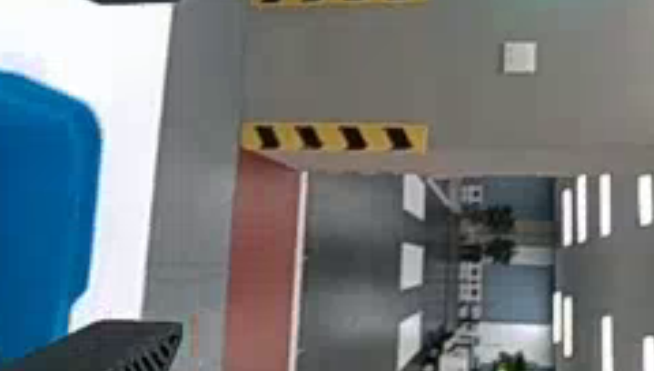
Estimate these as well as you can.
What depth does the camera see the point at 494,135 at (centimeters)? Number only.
221
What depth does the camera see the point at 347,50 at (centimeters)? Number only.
241
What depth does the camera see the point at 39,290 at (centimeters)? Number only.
38
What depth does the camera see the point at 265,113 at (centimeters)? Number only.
248
